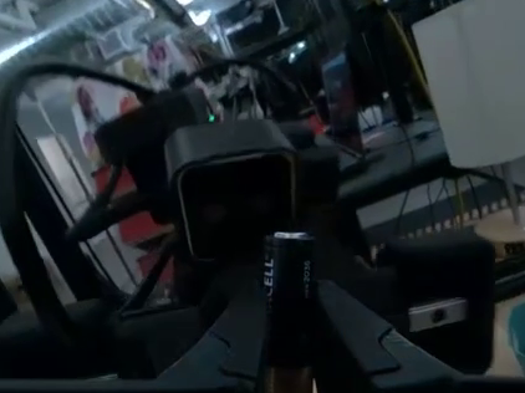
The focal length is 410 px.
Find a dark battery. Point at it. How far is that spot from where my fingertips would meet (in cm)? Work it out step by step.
Where the fingertips would meet: at (279, 295), depth: about 10.9 cm
Dark battery: at (290, 286), depth: about 9.4 cm
Ahead = object depth - fingertip depth = 9.4 - 10.9 = -1.5 cm
Right of the fingertips: about 0.1 cm
Down from the fingertips: about -0.4 cm
Distance = sqrt(ahead^2 + right^2 + down^2) = sqrt((-1.5)^2 + 0.1^2 + (-0.4)^2) = 1.6 cm
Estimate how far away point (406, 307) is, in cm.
15.7
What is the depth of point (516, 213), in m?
0.705
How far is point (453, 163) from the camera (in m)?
0.676
